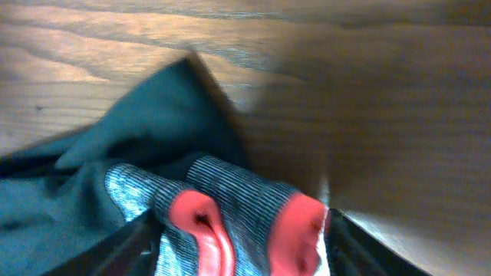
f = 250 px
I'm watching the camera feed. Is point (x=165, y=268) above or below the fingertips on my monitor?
below
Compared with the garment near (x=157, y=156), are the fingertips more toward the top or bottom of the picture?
bottom
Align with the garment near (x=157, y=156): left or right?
left
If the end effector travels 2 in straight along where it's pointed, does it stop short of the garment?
no
